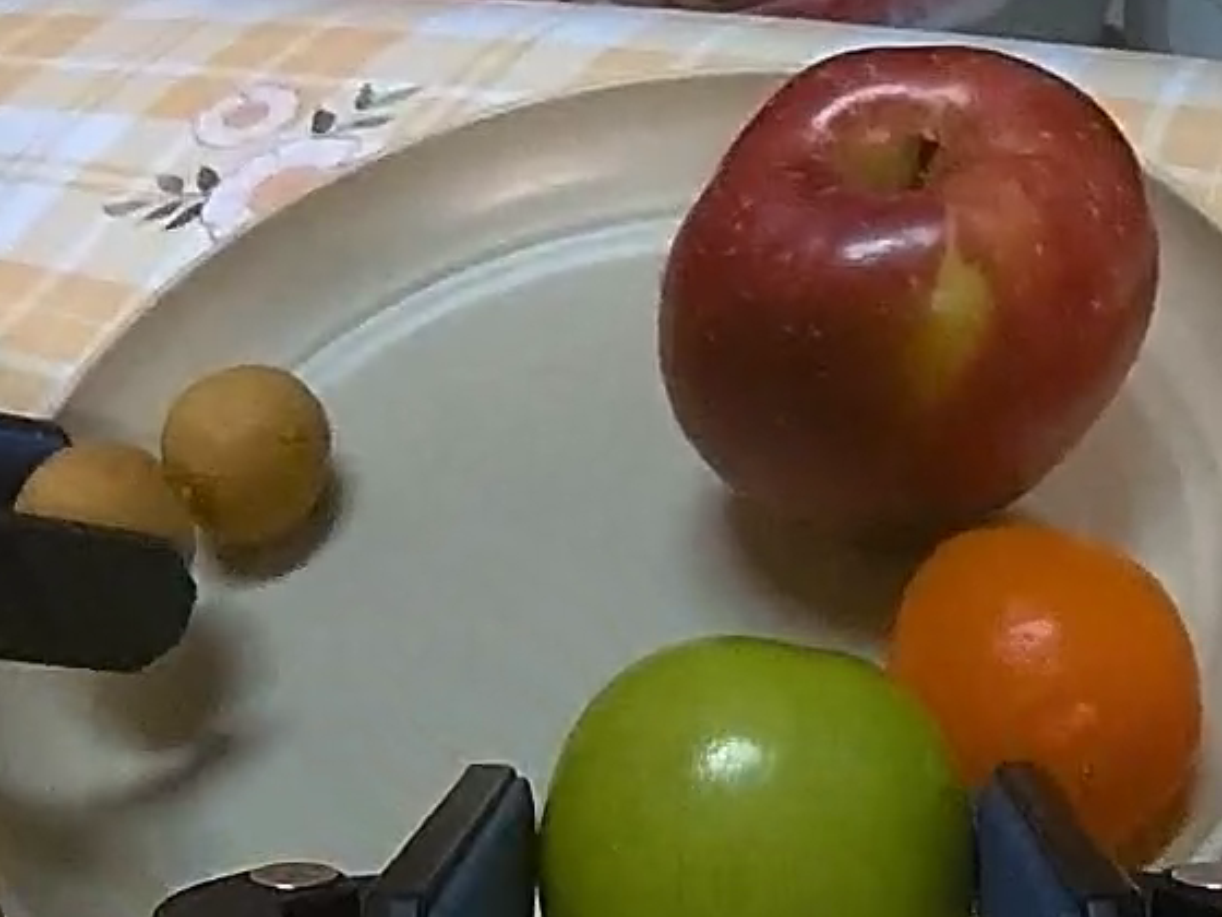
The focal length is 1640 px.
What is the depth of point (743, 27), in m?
0.363
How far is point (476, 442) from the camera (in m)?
0.257
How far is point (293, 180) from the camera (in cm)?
33.5
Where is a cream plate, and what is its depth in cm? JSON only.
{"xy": [522, 527], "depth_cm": 24.3}
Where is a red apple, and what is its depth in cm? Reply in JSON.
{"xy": [911, 280], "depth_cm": 19.1}
